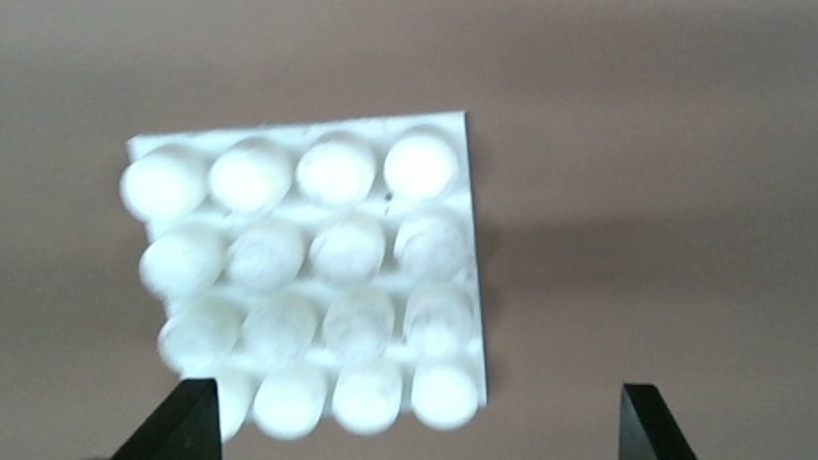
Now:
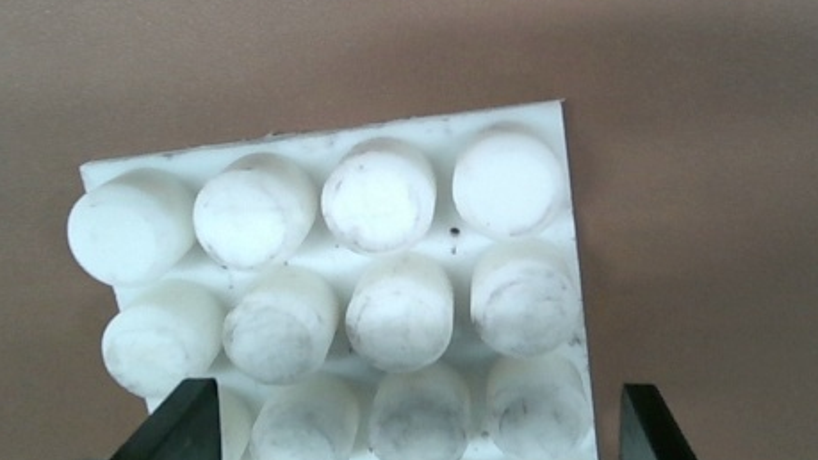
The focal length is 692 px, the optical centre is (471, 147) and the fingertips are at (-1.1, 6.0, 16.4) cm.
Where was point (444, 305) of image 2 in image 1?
[377, 246]
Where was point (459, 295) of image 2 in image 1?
[388, 238]
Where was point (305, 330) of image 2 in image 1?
[281, 259]
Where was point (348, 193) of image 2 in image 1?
[314, 169]
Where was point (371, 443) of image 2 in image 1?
[323, 338]
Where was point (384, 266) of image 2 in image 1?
[337, 218]
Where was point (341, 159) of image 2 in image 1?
[311, 144]
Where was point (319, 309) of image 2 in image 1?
[292, 246]
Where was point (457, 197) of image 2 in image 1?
[387, 174]
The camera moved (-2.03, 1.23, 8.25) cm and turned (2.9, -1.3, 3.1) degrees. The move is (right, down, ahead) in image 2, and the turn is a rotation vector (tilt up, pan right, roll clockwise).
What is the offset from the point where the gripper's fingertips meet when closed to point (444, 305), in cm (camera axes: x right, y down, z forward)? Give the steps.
Same point in image 1: (377, 246)
Lens distortion: small
With the camera's turn undone = (377, 246) rotated by (-2.9, 1.3, -3.1) degrees = (399, 286)
Disparity in x = 399 - 444 = -45 px
Pixels from centre = 399 - 471 = -72 px
Depth = (focal length · move right - pixels from centre · move ahead) / disparity = (692 · (-2.03) - (-72) · 8.25) / (-45) = (-1404.76 - (-594)) / (-45) = -810.76 / (-45) = 18.0 cm
Right of the camera = (x - centre x) · depth / focal length = (444 - 471) · 18.0 / 692 = -0.7 cm
Down from the camera = (y - centre y) · depth / focal length = (305 - 147) · 18.0 / 692 = 4.1 cm
Offset = (right, down, depth) - fingertips = (-0.7, 4.1, 18.0) - (-1.1, 6.0, 16.4) = (0.4, -1.9, 1.6) cm
Is that point where the fingertips would close? no
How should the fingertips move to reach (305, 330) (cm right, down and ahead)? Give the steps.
Same point in image 1: (281, 259)
Lens distortion: small
With the camera's turn undone = (281, 259) rotated by (-2.9, 1.3, -3.1) degrees = (303, 304)
Disparity in y = 304 - 330 = -26 px
Pixels from centre = 304 - 147 = 157 px
Depth = (focal length · move down - pixels from centre · move ahead) / disparity = (692 · 1.23 - 157 · 8.25) / (-26) = (851.16 - 1295.25) / (-26) = -444.09 / (-26) = 17.1 cm
Right of the camera = (x - centre x) · depth / focal length = (305 - 471) · 17.1 / 692 = -4.1 cm
Down from the camera = (y - centre y) · depth / focal length = (330 - 147) · 17.1 / 692 = 4.5 cm
Offset = (right, down, depth) - fingertips = (-4.1, 4.5, 17.1) - (-1.1, 6.0, 16.4) = (-3.0, -1.5, 0.7) cm
Is that point where the fingertips would close? maybe
